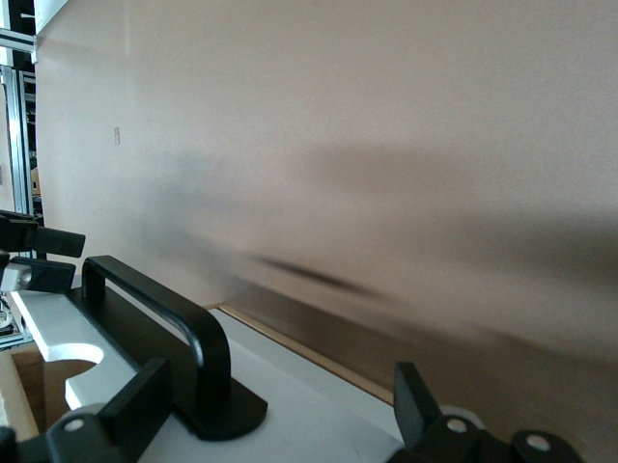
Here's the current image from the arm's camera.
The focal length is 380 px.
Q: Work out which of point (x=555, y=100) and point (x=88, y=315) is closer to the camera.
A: point (x=555, y=100)
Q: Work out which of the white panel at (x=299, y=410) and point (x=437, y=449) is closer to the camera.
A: point (x=437, y=449)
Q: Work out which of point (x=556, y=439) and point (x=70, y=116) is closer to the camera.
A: point (x=556, y=439)
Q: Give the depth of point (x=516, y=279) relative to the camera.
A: 20.6 cm
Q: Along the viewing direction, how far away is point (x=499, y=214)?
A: 20.9 cm
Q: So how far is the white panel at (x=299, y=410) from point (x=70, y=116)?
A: 93.2 cm
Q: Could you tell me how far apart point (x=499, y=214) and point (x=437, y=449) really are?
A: 15.1 cm
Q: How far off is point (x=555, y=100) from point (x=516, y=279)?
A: 9.5 cm
